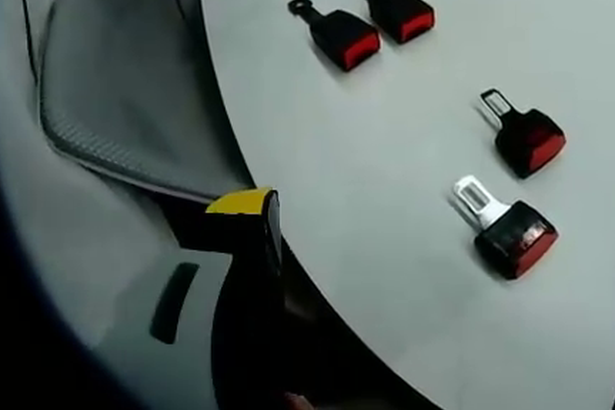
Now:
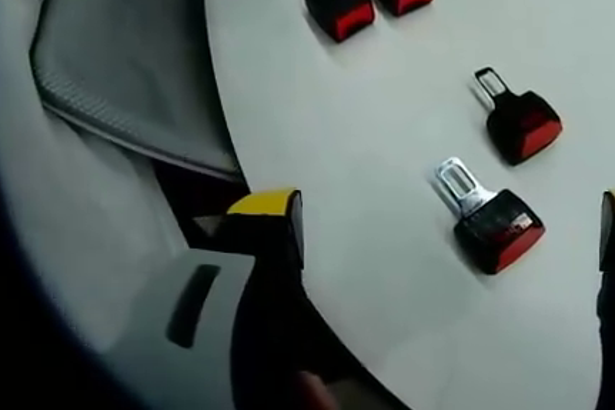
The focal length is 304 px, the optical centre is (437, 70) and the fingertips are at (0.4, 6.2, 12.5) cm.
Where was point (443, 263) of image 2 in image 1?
[463, 273]
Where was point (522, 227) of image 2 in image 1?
[537, 235]
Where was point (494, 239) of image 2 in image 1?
[512, 247]
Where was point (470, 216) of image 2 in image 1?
[488, 228]
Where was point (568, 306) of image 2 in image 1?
[584, 306]
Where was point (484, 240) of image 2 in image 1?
[503, 250]
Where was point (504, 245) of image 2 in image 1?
[522, 252]
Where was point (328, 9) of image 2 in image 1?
[334, 39]
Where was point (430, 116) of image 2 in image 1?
[441, 138]
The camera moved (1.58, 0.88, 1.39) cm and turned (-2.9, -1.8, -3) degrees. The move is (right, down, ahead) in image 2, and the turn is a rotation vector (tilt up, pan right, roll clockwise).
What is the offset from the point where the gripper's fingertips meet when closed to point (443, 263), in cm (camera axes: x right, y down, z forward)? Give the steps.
Same point in image 1: (463, 273)
Lens distortion: too large to triangulate
Estimated depth ~ 18.7 cm
Right of the camera ~ 0.4 cm
Down from the camera ~ 13.9 cm
Offset = (right, down, depth) - fingertips = (0.4, 13.9, 18.7) - (0.4, 6.2, 12.5) = (0.0, 7.7, 6.2) cm
Between the fingers? no
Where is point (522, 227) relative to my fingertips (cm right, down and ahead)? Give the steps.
Same point in image 1: (537, 235)
Lens distortion: too large to triangulate
Estimated depth ~ 18.1 cm
Right of the camera ~ 5.8 cm
Down from the camera ~ 10.7 cm
Offset = (right, down, depth) - fingertips = (5.8, 10.7, 18.1) - (0.4, 6.2, 12.5) = (5.4, 4.5, 5.6) cm
Between the fingers? no
